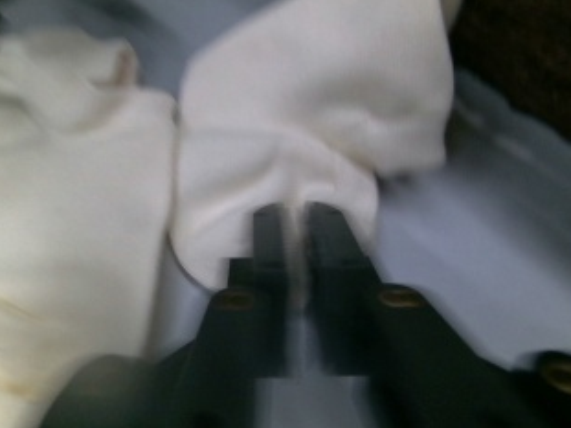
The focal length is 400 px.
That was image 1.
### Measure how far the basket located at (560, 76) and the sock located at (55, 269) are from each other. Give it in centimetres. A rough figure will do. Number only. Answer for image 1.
14

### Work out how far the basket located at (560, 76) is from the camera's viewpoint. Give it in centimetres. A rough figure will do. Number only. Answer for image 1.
11

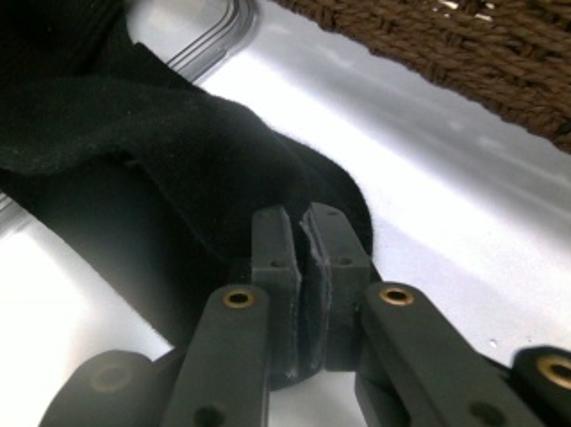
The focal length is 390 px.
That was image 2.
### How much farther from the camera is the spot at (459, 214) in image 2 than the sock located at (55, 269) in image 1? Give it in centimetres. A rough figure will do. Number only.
4

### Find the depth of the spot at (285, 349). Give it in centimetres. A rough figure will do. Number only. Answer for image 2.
7

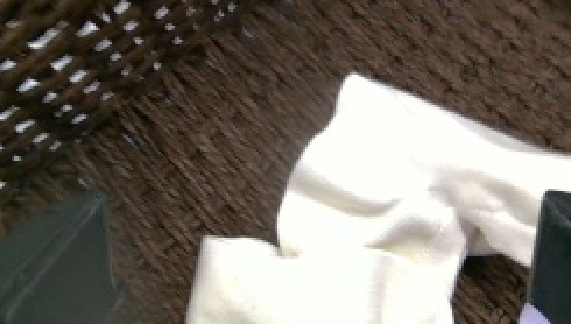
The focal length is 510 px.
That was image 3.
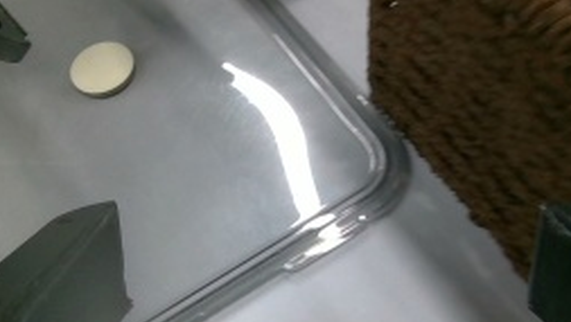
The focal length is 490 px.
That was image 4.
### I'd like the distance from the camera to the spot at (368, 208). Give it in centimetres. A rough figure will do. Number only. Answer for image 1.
10

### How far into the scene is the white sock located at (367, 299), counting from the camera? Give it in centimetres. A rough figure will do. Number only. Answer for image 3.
16

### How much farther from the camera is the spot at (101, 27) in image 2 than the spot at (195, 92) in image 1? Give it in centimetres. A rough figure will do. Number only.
6

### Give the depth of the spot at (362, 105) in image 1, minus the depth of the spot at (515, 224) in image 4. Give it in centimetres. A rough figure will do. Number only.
-9

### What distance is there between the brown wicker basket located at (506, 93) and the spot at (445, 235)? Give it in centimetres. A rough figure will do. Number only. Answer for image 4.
8

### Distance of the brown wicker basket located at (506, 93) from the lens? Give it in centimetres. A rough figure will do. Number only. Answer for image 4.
15

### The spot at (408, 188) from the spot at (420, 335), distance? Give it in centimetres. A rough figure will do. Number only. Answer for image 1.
7

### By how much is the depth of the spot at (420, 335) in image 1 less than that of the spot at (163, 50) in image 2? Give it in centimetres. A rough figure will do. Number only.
12

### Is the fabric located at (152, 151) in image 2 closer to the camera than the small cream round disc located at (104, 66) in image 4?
yep

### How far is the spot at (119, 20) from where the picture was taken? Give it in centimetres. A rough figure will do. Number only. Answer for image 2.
18

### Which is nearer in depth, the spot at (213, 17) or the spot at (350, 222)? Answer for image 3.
spot at (350, 222)

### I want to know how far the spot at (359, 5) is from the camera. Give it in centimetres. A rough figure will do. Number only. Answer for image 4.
28

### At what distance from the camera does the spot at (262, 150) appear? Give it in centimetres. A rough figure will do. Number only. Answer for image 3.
21

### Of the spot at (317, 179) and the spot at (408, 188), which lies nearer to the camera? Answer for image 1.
spot at (317, 179)

